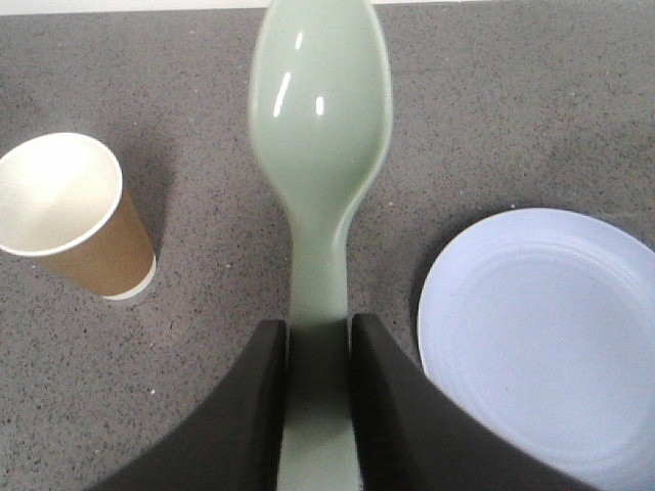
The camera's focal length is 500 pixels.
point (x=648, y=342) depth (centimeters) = 39.6
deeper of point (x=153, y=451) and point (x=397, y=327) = point (x=397, y=327)
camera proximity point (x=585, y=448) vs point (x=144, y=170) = point (x=585, y=448)
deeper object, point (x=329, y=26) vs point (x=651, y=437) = point (x=651, y=437)
